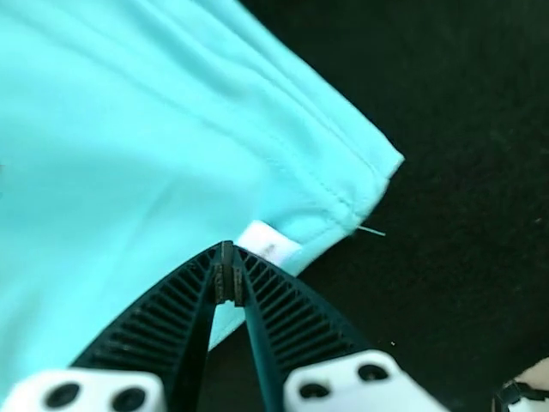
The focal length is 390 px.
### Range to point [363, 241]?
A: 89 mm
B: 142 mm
B

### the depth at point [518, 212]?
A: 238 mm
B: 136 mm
B

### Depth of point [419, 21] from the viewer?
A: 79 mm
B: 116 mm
B

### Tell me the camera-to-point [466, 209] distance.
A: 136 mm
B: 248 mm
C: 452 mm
A

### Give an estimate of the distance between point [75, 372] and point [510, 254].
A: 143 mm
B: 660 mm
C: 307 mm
A

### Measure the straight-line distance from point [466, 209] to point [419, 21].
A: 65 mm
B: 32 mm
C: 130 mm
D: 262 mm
A

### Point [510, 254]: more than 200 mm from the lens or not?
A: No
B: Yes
A

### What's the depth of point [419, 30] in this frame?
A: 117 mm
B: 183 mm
A

